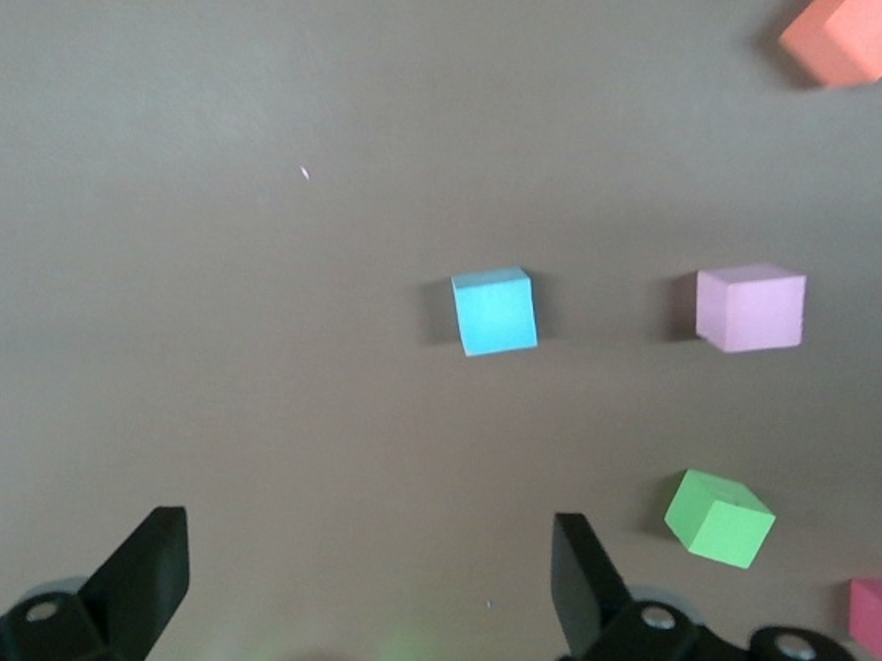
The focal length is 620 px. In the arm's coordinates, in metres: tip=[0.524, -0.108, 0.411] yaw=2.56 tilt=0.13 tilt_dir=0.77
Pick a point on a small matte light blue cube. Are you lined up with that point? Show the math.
Small matte light blue cube: at (492, 298)
Where the gripper would land: (410, 281)
Error right in the picture ~ 0.068 m
Error up in the picture ~ -0.005 m
Picture right, in the arm's axes = (cos(yaw), sin(yaw)) = (cos(2.56), sin(2.56)) = (-0.836, 0.549)
Picture up, in the arm's axes = (-sin(yaw), cos(yaw)) = (-0.549, -0.836)
Move = error right * picture right + error up * picture up = 0.068 * (-0.836, 0.549) + (-0.005) * (-0.549, -0.836) = (-0.054, 0.042) m
New position = tip + move = (0.524, -0.108) + (-0.054, 0.042) = (0.470, -0.066) m
Length of the move = sqrt((-0.054)**2 + 0.042**2) = 0.068 m
Lined up (within 0.02 m)? 0.068 >= 0.02, so no
